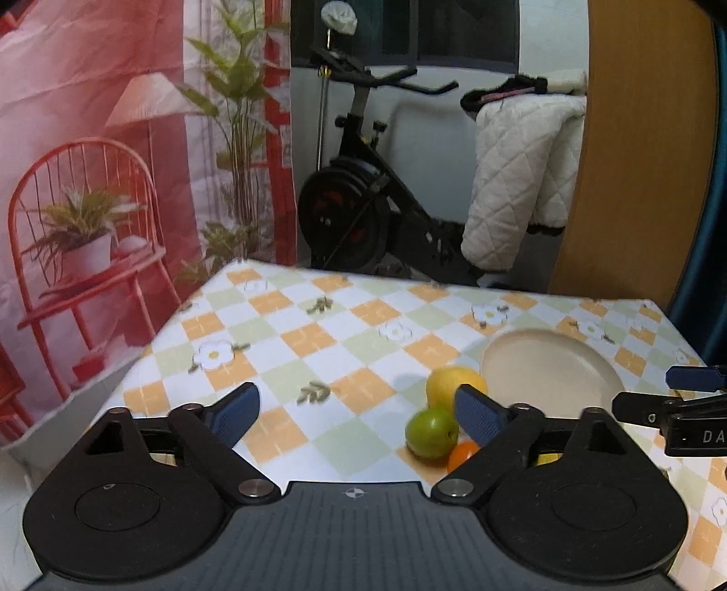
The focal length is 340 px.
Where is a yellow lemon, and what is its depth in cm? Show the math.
Location: (443, 382)
Endpoints: (427, 401), (476, 372)
Size in pixels = sqrt((476 - 427)**2 + (401 - 372)**2) = 57 px
Real size ~ 5.5 cm
Distance = focal length * real size / size in pixels = 340 * 5.5 / 57 = 32.8 cm
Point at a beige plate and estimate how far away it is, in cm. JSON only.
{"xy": [549, 370], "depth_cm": 37.1}
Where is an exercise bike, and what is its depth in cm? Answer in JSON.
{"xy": [349, 224], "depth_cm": 132.9}
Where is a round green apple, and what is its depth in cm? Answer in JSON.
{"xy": [432, 429], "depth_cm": 27.1}
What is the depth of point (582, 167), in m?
0.539
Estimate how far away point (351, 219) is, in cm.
130.8
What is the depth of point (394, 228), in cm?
128.5
